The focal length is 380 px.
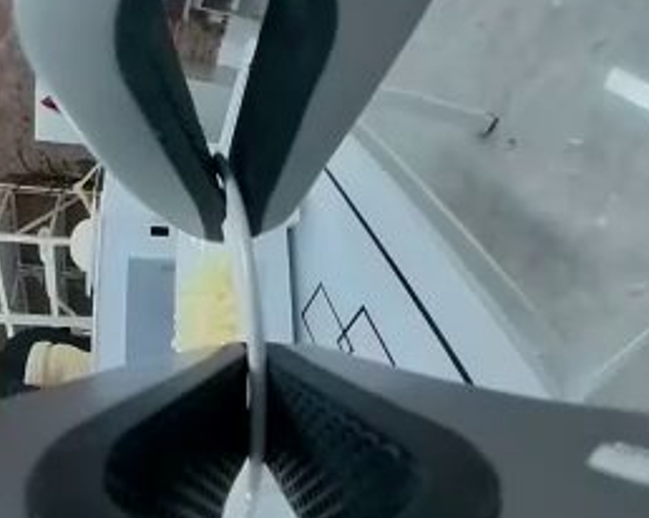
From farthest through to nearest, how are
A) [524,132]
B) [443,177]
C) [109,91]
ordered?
[443,177], [524,132], [109,91]

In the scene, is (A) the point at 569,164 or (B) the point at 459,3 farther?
(B) the point at 459,3

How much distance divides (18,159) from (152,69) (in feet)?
10.41

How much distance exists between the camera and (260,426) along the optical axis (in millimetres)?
90

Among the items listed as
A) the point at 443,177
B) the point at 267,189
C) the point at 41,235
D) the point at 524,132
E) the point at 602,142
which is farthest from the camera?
the point at 41,235

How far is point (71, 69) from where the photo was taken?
0.07 metres

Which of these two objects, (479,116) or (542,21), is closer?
(542,21)

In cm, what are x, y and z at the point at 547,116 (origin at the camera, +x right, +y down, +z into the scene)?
(60.4, -34.5, 92.1)

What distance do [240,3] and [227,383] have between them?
2.80 metres

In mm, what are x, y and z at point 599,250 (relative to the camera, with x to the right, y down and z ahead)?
(655, 8, 851)

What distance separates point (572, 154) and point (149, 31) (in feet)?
3.49

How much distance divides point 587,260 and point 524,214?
20.8 cm

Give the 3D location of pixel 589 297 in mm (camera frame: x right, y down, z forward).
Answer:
(639, 118, 880)

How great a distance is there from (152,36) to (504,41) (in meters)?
1.23

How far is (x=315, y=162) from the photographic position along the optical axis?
11.7 cm

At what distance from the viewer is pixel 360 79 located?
10.3cm

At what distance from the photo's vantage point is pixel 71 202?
255.2 cm

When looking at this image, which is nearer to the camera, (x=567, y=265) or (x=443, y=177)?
(x=567, y=265)

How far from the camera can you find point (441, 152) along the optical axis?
125.1cm

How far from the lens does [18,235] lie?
2087mm

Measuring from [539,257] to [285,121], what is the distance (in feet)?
3.47

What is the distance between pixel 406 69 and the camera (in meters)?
1.35

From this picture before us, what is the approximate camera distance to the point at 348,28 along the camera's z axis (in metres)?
0.09
